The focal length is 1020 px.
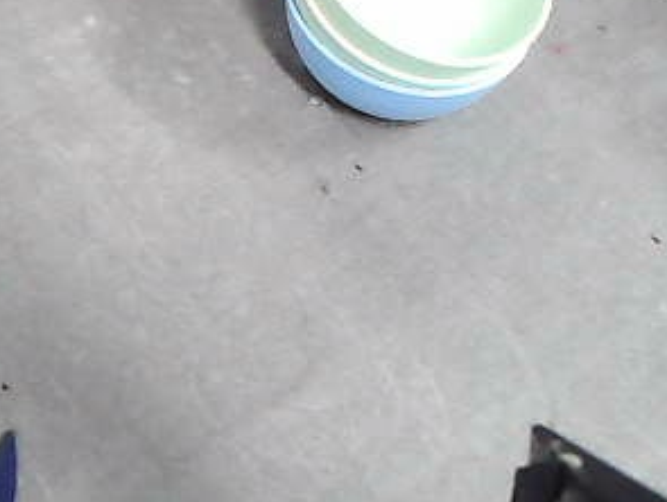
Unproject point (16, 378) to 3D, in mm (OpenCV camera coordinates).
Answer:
(-143, 58, 458)

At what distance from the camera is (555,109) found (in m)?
0.61

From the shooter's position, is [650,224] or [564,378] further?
[650,224]

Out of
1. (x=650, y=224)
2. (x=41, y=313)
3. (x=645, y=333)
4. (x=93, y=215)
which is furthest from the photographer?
(x=650, y=224)

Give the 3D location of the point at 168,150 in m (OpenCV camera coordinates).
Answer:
(-0.087, -0.053, 0.538)

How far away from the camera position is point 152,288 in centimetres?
49.5

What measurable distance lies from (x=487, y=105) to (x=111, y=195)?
8.88 inches

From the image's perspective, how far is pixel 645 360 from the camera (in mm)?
538

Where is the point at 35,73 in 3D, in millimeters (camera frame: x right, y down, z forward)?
(-160, -96, 544)

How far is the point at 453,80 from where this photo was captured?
534 mm

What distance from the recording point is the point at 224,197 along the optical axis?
0.53 meters

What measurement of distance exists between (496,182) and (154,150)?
18.8 cm

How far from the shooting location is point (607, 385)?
52.5 cm

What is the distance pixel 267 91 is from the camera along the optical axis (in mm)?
572

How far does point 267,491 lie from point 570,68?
327 mm

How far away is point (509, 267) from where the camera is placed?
548 millimetres

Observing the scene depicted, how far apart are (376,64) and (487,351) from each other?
0.514 feet

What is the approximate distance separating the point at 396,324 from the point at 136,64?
8.02 inches

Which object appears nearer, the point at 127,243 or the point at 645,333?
the point at 127,243

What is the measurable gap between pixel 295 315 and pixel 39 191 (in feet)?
0.47

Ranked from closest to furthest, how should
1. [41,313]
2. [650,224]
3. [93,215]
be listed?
[41,313] → [93,215] → [650,224]

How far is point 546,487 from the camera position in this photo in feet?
0.40

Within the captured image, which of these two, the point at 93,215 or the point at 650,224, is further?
the point at 650,224
